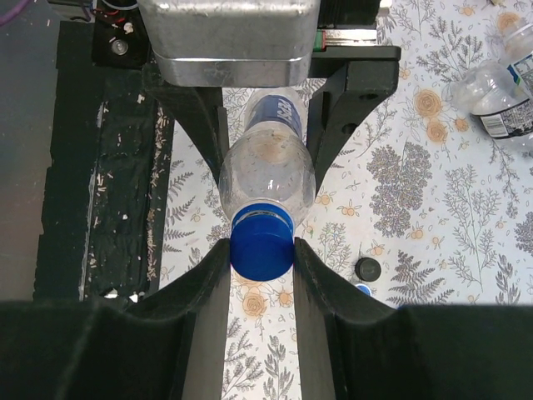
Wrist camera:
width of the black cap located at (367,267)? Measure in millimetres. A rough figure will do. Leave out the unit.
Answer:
32
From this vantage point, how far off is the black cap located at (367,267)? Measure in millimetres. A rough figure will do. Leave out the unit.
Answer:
404
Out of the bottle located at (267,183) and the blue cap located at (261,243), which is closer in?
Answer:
blue cap
